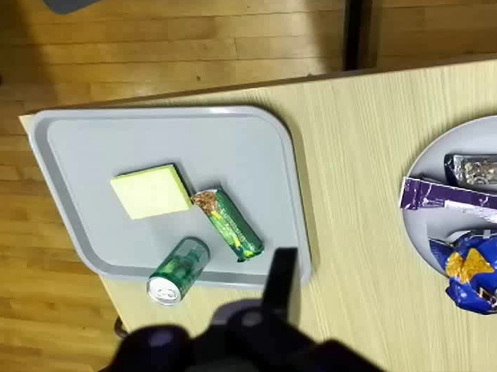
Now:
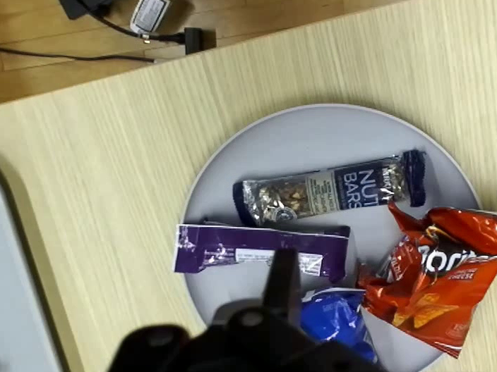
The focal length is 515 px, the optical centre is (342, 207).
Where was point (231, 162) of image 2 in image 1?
[448, 142]
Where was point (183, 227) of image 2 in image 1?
[409, 180]
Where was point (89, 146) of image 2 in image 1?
[350, 117]
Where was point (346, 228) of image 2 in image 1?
out of view
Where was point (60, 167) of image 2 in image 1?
[328, 128]
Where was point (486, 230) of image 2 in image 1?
out of view
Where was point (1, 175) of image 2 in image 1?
[288, 128]
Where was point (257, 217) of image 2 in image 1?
[460, 179]
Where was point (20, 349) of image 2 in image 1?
[280, 234]
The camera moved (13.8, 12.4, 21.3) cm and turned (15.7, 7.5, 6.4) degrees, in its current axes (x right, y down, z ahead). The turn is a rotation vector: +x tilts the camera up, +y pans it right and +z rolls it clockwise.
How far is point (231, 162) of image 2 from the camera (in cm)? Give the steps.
Match in image 1: (448, 142)
Lens distortion: small
With the camera's turn undone = (448, 142) rotated by (-15.7, -7.5, -6.4) degrees = (379, 276)
Disparity in x = 379 - 231 = 148 px
Pixels from centre = 379 - 342 = 37 px
Depth = (focal length × move right - pixels from centre × move ahead) / disparity = (515 × 13.8 - 37 × 21.3) / 148 = (7107 - 788.1) / 148 = 6318.9 / 148 = 42.7 cm
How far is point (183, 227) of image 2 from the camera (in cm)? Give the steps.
Match in image 1: (409, 180)
Lens distortion: small
With the camera's turn undone = (409, 180) rotated by (-15.7, -7.5, -6.4) degrees = (346, 319)
Disparity in x = 346 - 183 = 163 px
Pixels from centre = 346 - 342 = 4 px
Depth = (focal length × move right - pixels from centre × move ahead) / disparity = (515 × 13.8 - 4 × 21.3) / 163 = (7107 - 85.2) / 163 = 7021.8 / 163 = 43.1 cm
